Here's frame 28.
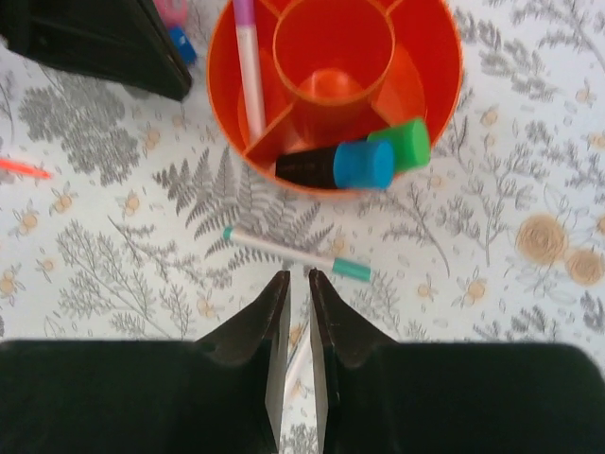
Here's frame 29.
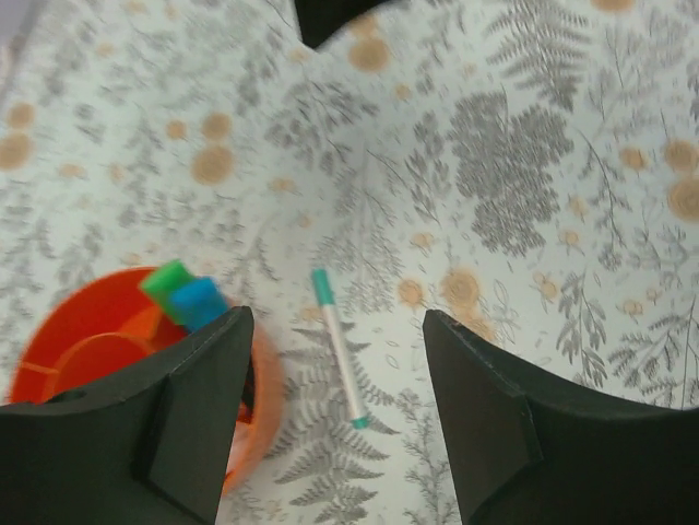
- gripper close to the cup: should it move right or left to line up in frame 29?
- Left.
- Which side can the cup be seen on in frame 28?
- Right.
